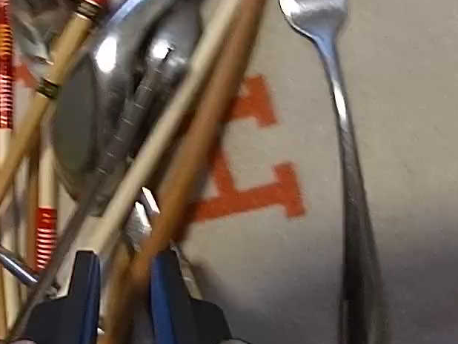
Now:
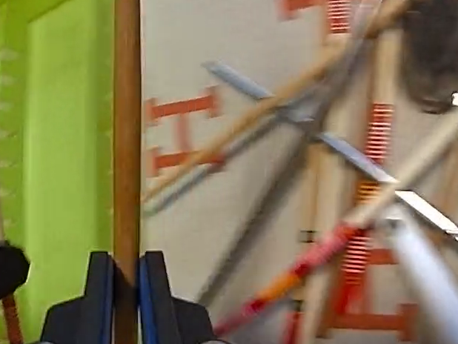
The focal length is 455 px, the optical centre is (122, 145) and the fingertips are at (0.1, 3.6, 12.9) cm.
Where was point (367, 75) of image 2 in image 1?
[34, 175]
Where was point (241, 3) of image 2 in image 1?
out of view
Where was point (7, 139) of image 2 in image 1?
out of view
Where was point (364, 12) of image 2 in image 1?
[28, 99]
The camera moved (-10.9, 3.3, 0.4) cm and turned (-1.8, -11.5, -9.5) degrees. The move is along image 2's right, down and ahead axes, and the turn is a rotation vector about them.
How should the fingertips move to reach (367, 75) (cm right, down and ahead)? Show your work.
In image 1: (34, 175)
Lens distortion: too large to triangulate
Estimated depth: about 17.7 cm
Right of the camera: about 10.7 cm
Down from the camera: about -3.0 cm
Offset = (right, down, depth) - fingertips = (10.7, -3.0, 17.7) - (0.1, 3.6, 12.9) = (10.6, -6.6, 4.8) cm
Between the fingers? no
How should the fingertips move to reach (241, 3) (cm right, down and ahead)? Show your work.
In image 1: out of view, so can't triangulate
Estimated depth: about 22.8 cm
Right of the camera: about 6.3 cm
Down from the camera: about -7.6 cm
Offset = (right, down, depth) - fingertips = (6.3, -7.6, 22.8) - (0.1, 3.6, 12.9) = (6.2, -11.2, 9.9) cm
Between the fingers? no
